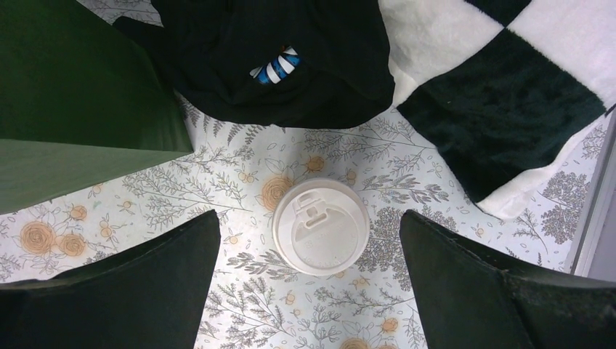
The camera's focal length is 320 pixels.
[INFO] width across the off-white lid @ <322, 221>: 8 cm
[INFO] the off-white lid @ <322, 221> depth estimate: 28 cm
